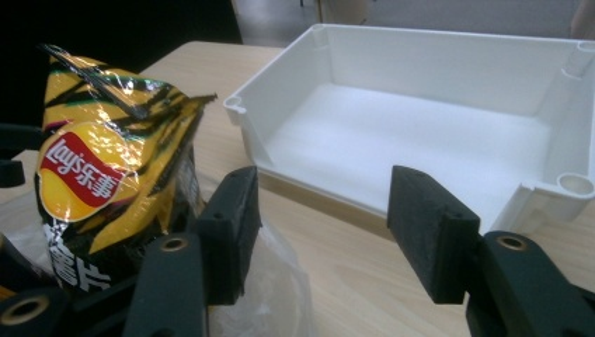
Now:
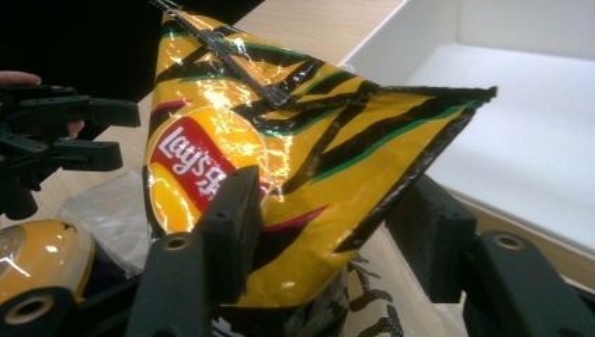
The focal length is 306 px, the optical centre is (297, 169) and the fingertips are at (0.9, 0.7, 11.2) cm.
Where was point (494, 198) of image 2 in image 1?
[335, 189]
